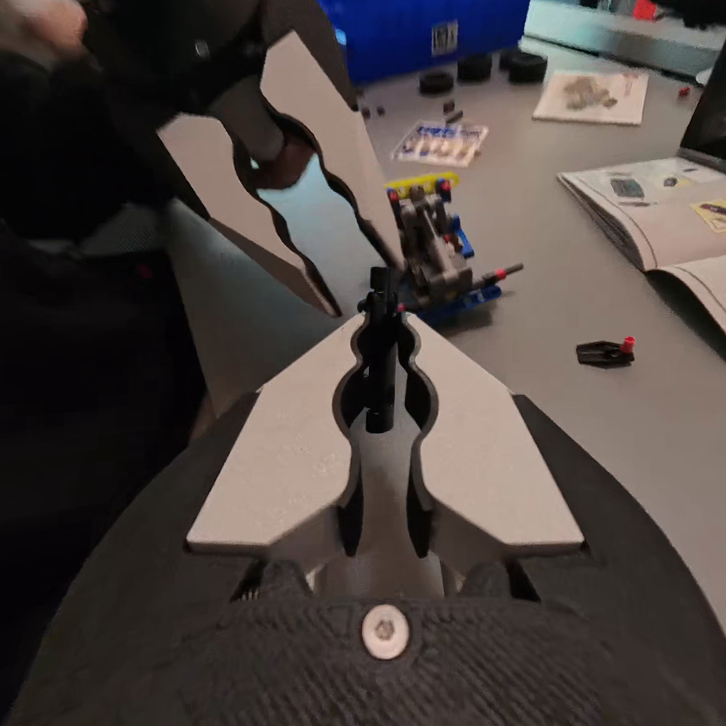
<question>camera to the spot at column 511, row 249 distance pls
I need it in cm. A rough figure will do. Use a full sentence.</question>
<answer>From the lens, the spot at column 511, row 249 is about 28 cm away.</answer>
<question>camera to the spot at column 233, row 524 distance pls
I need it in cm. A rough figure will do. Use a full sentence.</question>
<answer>From the lens, the spot at column 233, row 524 is about 7 cm away.</answer>
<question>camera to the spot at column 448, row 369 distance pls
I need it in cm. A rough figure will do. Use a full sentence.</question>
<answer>From the lens, the spot at column 448, row 369 is about 10 cm away.</answer>
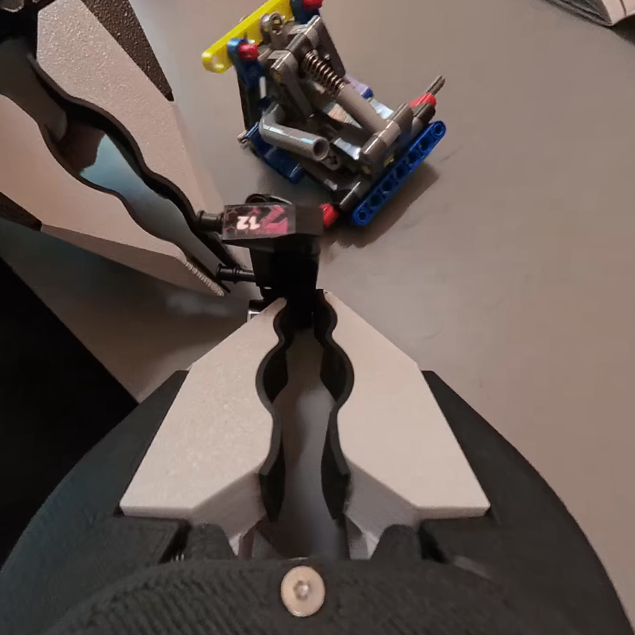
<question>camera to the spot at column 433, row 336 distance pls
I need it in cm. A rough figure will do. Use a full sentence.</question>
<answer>From the lens, the spot at column 433, row 336 is about 15 cm away.</answer>
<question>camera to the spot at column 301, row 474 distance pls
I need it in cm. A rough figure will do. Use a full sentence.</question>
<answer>From the lens, the spot at column 301, row 474 is about 14 cm away.</answer>
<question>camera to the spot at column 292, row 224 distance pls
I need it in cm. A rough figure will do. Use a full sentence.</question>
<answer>From the lens, the spot at column 292, row 224 is about 10 cm away.</answer>
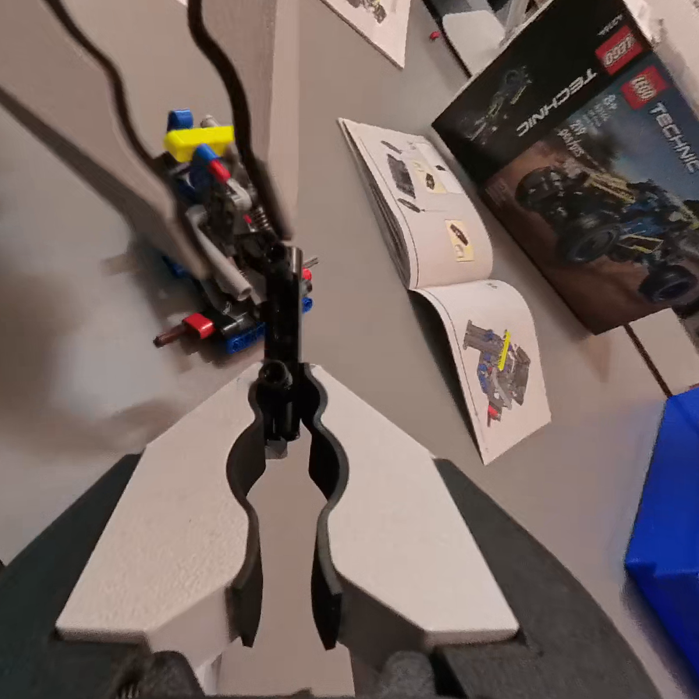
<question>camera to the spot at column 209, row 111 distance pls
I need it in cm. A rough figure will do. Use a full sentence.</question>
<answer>From the lens, the spot at column 209, row 111 is about 28 cm away.</answer>
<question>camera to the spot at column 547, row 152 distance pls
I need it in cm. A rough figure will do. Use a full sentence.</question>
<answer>From the lens, the spot at column 547, row 152 is about 42 cm away.</answer>
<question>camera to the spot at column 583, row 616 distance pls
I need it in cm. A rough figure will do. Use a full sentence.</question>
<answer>From the lens, the spot at column 583, row 616 is about 7 cm away.</answer>
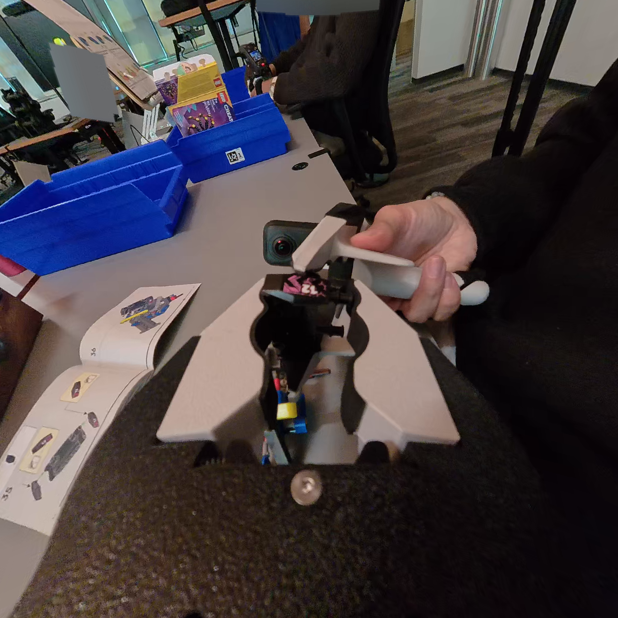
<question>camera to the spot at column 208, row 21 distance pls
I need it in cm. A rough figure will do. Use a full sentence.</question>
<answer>From the lens, the spot at column 208, row 21 is about 191 cm away.</answer>
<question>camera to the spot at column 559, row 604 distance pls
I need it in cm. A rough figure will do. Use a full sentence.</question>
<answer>From the lens, the spot at column 559, row 604 is about 4 cm away.</answer>
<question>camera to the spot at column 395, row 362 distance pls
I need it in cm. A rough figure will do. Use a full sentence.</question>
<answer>From the lens, the spot at column 395, row 362 is about 8 cm away.</answer>
